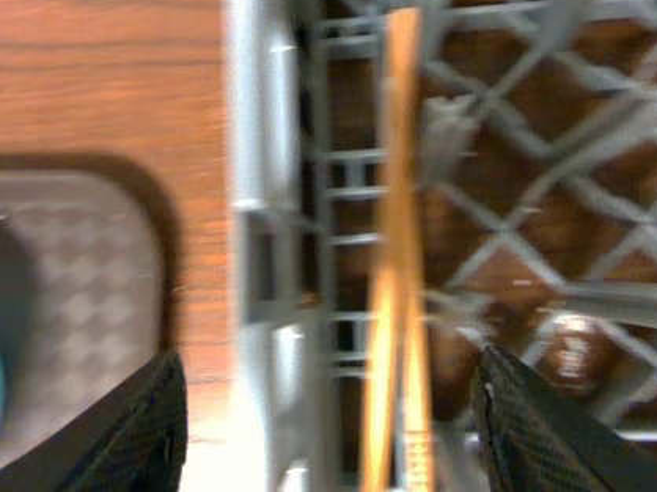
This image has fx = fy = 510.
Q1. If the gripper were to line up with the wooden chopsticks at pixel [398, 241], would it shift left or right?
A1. right

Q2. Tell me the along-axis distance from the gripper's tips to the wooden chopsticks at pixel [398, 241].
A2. 7.3 cm

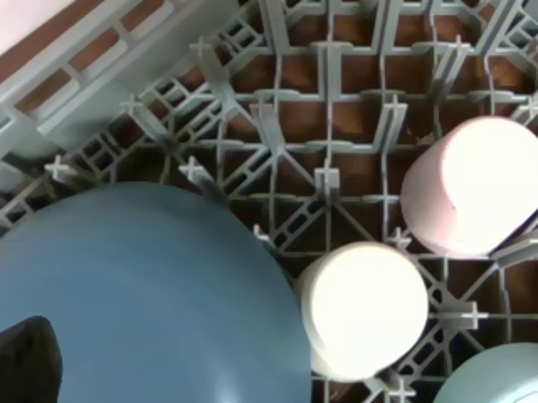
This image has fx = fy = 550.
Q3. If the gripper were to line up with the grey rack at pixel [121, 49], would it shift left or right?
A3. left

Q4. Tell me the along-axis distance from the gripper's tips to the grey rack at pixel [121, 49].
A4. 27.9 cm

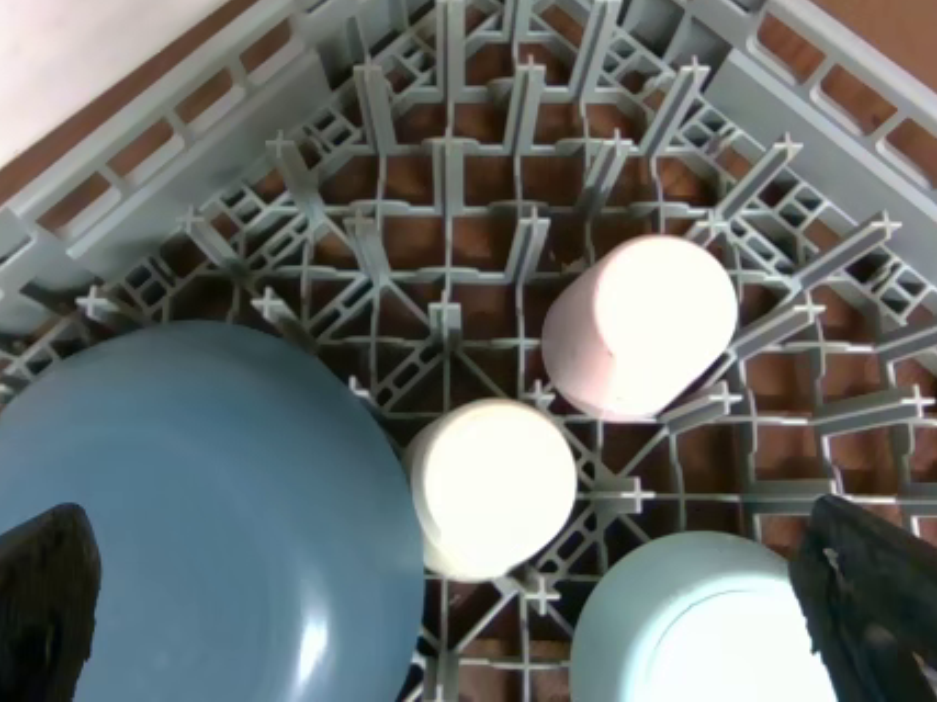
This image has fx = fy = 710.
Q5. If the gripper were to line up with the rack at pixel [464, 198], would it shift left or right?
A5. right

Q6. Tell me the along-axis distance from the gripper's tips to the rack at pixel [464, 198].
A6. 31.3 cm

